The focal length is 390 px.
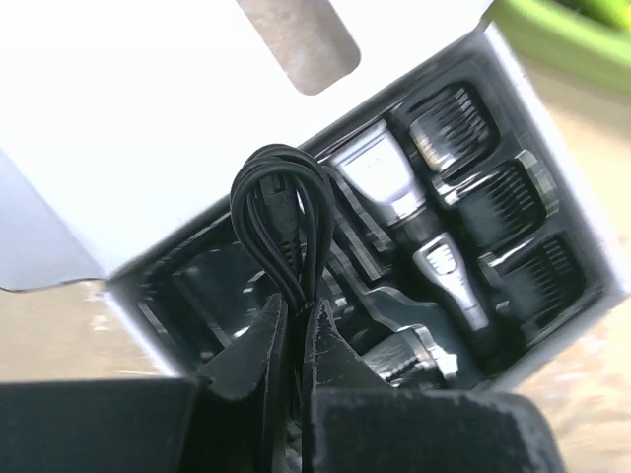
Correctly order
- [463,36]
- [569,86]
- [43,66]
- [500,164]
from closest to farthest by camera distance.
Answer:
[43,66] < [463,36] < [500,164] < [569,86]

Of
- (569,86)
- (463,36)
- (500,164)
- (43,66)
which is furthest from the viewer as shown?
(569,86)

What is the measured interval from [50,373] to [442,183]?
0.291 metres

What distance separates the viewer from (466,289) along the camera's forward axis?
25.3 centimetres

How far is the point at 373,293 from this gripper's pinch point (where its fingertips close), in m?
0.102

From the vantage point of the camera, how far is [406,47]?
0.718ft

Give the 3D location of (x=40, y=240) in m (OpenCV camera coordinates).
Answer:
(-0.134, 0.001, 0.181)

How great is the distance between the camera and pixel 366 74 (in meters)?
0.217

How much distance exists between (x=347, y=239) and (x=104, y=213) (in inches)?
5.34

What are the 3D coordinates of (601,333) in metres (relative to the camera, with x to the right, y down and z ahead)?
(0.246, 0.082, 0.334)

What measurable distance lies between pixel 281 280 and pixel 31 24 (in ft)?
0.620

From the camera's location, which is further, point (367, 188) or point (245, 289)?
point (245, 289)

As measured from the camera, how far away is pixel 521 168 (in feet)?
0.813

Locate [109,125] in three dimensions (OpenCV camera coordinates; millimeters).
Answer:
(-109, -59, 197)

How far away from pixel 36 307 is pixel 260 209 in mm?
217

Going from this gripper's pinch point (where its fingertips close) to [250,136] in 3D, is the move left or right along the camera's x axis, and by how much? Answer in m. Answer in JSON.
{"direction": "left", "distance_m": 0.030}

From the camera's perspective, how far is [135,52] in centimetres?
19.6

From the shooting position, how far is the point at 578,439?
31mm

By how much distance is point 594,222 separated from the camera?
0.252 metres

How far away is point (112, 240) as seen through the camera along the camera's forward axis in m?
0.201

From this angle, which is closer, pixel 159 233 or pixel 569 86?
pixel 159 233

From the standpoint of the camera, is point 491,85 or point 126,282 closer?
point 126,282

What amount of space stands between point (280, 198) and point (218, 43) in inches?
4.77

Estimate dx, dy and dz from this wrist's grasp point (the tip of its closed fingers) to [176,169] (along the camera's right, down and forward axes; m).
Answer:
(-0.069, -0.061, 0.055)

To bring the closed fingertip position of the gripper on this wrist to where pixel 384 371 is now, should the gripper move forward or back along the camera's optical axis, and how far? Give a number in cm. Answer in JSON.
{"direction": "back", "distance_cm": 6.9}

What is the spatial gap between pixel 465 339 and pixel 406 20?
203 mm

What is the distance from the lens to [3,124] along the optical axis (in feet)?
0.621
